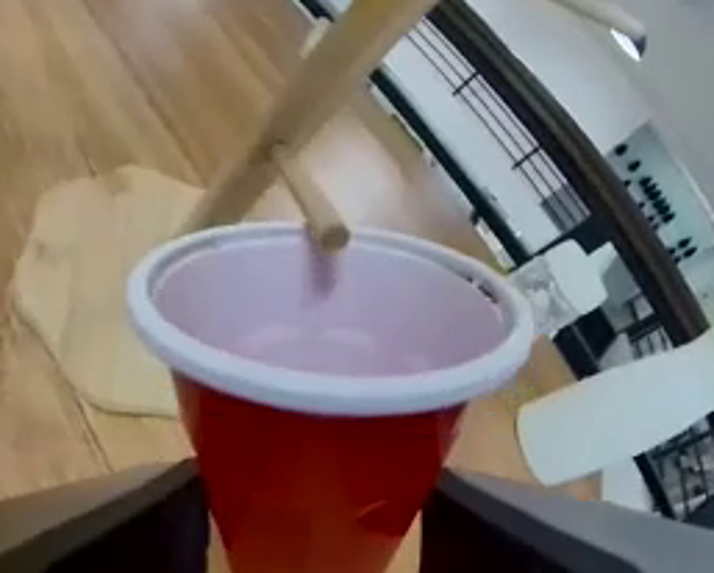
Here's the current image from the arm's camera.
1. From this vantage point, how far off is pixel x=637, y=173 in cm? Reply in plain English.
Around 598 centimetres.
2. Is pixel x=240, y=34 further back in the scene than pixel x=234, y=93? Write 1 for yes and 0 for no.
1
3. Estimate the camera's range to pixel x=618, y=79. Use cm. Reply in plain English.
The camera is 491 centimetres from pixel x=618, y=79.
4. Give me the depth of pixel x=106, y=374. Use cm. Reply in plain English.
Pixel x=106, y=374 sits about 16 centimetres away.
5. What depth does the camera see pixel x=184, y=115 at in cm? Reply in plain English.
The camera is 31 centimetres from pixel x=184, y=115.
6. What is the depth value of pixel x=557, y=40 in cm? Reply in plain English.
Somewhere near 511 centimetres.
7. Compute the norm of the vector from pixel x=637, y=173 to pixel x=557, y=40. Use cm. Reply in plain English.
Approximately 247 centimetres.
